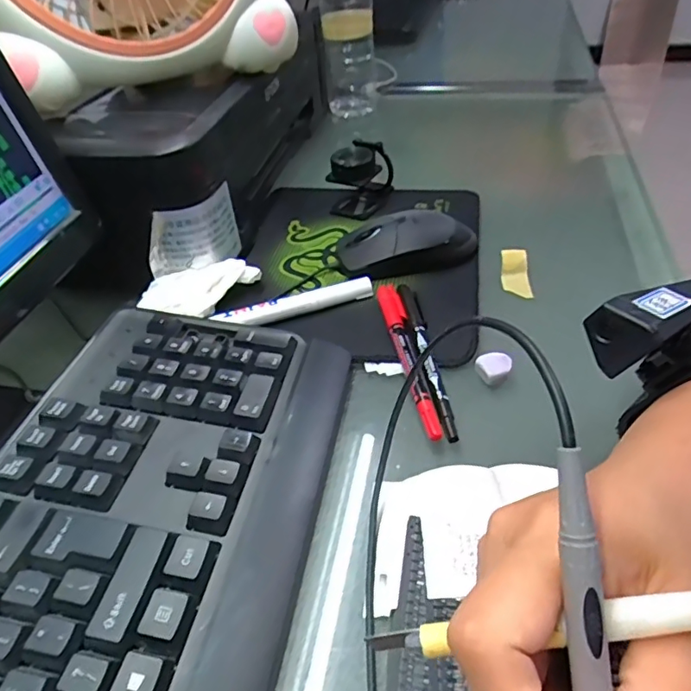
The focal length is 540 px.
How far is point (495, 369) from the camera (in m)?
0.334
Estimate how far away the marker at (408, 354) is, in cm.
34.8
